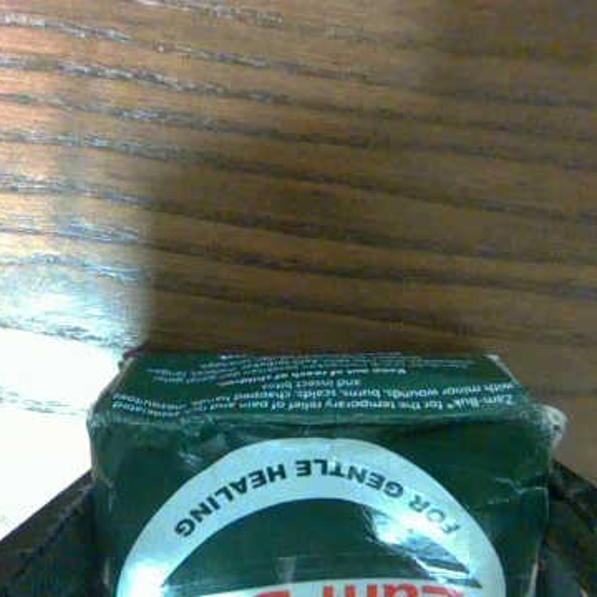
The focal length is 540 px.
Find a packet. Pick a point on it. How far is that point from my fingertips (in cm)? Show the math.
Where the fingertips would meet: at (290, 493), depth ~ 9.5 cm
Packet: at (324, 475), depth ~ 6.8 cm
Forward = object depth - fingertip depth = 6.8 - 9.5 = -2.7 cm
Right of the fingertips ~ 0.4 cm
Down from the fingertips ~ -1.2 cm
Total distance = sqrt(forward**2 + right**2 + down**2) = sqrt((-2.7)**2 + 0.4**2 + (-1.2)**2) = 3.0 cm
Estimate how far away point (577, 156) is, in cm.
8.7
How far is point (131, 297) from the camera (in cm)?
9.1
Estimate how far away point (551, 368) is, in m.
0.095
